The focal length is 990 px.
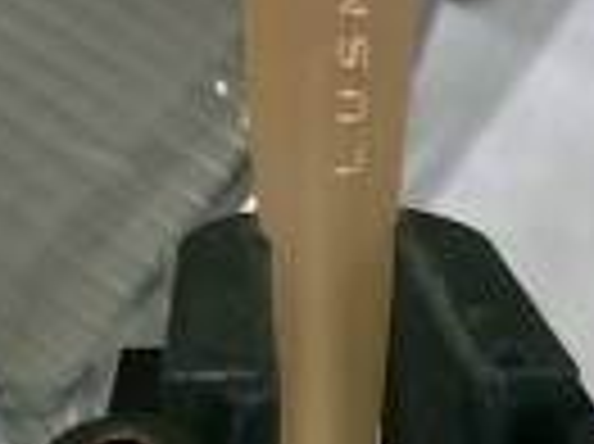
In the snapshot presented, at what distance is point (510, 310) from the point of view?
0.081 m

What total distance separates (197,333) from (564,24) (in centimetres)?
24.2

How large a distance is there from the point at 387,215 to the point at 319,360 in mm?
14

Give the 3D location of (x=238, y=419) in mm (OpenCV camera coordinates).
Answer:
(-4, 15, 73)

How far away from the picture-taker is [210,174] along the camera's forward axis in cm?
25.3

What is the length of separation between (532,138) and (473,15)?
4.4cm

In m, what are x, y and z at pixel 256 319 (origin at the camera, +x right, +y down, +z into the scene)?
(-0.003, 0.008, 0.080)

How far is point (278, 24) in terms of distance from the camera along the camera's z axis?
83 mm

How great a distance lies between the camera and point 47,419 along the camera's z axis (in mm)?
150

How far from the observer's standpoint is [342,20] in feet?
0.270

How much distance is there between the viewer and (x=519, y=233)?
0.844ft

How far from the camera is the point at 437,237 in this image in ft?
0.297

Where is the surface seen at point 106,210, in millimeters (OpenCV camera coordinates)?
(-48, -3, 243)

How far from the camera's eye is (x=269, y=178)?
86 millimetres

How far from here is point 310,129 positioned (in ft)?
0.275
